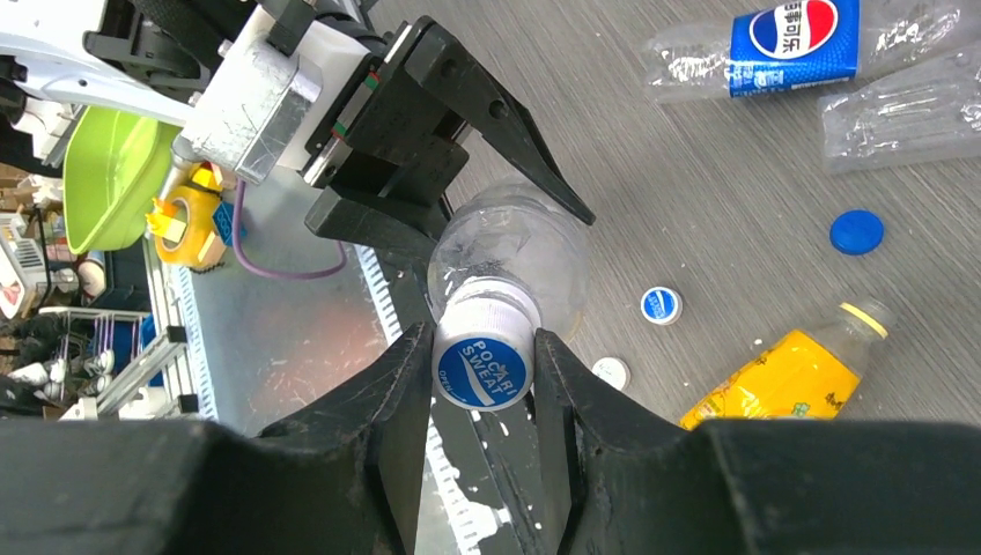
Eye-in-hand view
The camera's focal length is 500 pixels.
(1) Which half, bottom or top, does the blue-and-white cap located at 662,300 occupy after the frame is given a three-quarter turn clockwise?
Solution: top
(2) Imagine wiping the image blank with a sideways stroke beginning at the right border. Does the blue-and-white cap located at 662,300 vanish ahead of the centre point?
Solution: yes
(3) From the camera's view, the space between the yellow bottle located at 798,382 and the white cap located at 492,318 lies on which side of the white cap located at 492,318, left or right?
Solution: right
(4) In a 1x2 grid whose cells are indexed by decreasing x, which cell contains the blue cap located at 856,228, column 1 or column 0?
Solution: column 0
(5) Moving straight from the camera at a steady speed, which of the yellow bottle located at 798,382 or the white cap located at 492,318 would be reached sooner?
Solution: the white cap
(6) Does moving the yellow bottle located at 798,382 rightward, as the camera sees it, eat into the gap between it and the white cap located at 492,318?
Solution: no
